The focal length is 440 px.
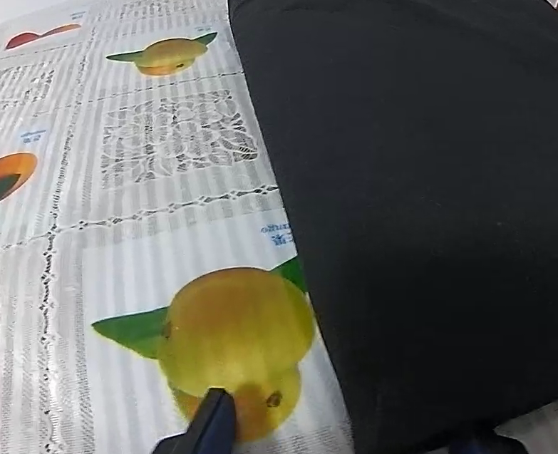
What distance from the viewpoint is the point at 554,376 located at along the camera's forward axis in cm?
9.5

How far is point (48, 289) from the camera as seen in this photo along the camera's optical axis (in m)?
0.153

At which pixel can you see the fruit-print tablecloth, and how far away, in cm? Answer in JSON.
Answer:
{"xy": [12, 290], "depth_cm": 15.2}

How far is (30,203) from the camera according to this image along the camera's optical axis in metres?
0.188

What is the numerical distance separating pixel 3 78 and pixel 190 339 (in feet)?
0.990

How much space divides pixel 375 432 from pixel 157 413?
0.217 ft

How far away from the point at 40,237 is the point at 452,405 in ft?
0.559

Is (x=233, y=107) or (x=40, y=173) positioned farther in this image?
(x=233, y=107)

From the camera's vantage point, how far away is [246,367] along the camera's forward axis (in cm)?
13.2

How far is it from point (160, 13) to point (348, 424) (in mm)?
390

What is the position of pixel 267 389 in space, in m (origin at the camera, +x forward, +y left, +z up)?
(0.127, 0.004, -0.049)

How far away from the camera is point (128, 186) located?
0.195m

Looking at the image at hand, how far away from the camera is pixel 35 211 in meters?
0.184

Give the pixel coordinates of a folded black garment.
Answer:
(482, 190)

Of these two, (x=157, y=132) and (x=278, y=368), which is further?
(x=157, y=132)

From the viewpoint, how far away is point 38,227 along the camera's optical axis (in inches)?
6.94

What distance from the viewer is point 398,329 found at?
104 millimetres

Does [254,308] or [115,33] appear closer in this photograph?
[254,308]

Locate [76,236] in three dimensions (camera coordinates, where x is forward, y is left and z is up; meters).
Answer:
(0.172, 0.086, -0.002)
